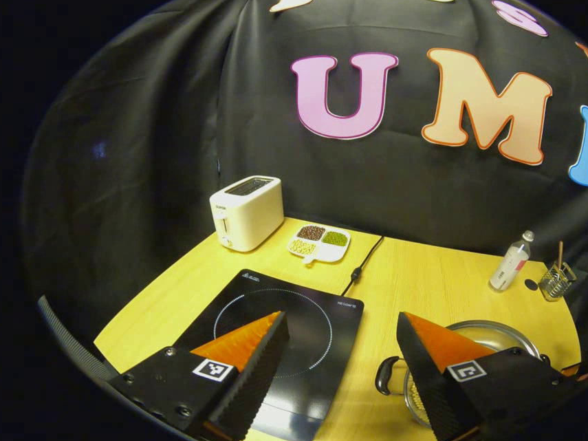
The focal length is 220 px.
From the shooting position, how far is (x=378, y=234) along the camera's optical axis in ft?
2.08

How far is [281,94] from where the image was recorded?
0.56 meters

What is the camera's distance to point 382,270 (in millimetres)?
496

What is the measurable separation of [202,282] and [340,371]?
37.6 centimetres

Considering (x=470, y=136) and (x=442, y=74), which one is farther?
(x=470, y=136)

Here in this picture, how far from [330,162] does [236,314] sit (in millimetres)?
487

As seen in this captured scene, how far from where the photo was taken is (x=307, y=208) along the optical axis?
720 millimetres

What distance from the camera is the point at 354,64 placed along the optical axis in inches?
15.79

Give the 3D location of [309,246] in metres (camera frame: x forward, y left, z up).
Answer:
(0.585, -0.039, -0.080)

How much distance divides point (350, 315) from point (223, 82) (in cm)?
88.6

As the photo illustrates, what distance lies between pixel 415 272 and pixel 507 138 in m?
0.45

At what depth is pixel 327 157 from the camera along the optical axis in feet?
1.92

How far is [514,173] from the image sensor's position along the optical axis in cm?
31.4

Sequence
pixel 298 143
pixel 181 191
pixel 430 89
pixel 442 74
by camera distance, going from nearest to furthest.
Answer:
pixel 442 74
pixel 430 89
pixel 298 143
pixel 181 191

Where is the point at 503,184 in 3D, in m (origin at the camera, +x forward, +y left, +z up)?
(0.345, -0.503, 0.109)

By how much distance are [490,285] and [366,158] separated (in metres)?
0.52

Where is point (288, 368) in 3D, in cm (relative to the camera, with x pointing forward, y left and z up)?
(25.9, 2.4, -24.8)

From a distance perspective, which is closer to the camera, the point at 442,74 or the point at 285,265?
the point at 442,74

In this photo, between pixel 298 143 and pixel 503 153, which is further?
pixel 298 143

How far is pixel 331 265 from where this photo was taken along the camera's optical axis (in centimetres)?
53.2

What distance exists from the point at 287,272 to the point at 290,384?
1.025 feet

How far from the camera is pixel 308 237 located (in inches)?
24.58

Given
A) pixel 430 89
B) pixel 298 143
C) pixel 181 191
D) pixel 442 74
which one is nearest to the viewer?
pixel 442 74
